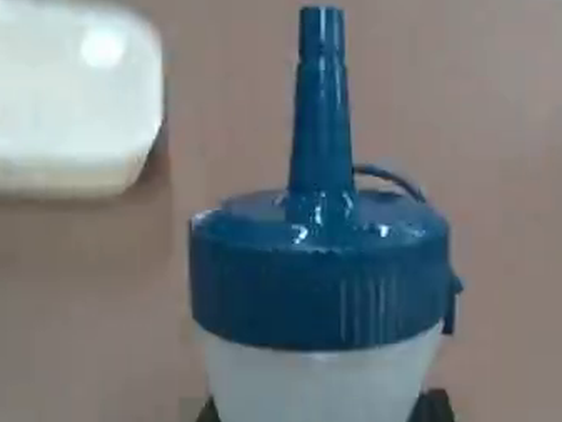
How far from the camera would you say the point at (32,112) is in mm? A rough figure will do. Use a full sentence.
In this image, the depth of the point at (32,112) is roughly 408 mm.
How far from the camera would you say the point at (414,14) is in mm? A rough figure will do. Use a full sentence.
In this image, the depth of the point at (414,14) is roughly 652 mm.
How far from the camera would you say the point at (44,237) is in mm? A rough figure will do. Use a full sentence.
In this image, the depth of the point at (44,237) is roughly 439 mm.
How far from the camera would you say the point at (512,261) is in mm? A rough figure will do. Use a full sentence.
In this image, the depth of the point at (512,261) is roughly 526 mm.
